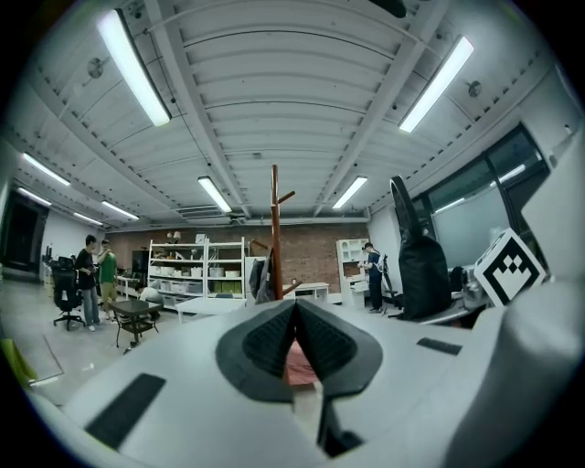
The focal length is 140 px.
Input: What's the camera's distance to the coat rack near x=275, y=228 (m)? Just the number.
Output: 0.51
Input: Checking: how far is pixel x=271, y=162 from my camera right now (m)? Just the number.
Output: 1.96
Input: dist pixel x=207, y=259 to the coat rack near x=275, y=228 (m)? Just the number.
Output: 3.18
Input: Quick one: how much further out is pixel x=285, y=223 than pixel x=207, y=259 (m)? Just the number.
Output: 0.75
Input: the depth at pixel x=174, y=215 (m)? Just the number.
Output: 3.12
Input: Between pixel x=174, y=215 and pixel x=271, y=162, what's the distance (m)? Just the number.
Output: 3.26
